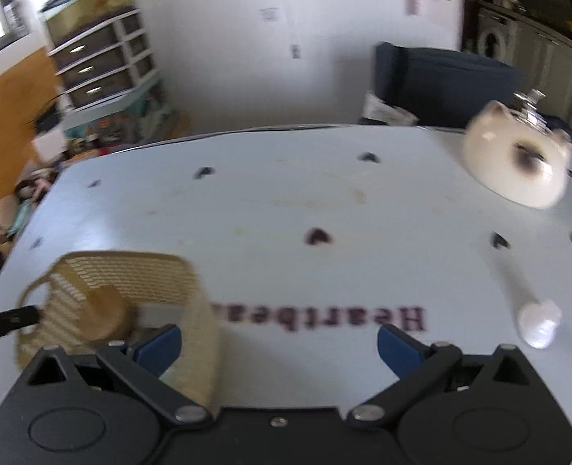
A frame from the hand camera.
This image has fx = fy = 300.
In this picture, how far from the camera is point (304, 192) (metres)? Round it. About 0.40 metres.
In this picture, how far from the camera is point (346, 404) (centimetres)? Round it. 23 centimetres.
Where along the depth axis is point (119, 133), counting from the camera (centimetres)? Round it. It's about 91 centimetres away.
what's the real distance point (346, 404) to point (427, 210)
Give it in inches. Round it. Best guess: 10 inches.
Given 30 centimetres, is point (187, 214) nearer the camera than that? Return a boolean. false
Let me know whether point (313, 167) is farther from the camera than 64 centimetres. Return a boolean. false
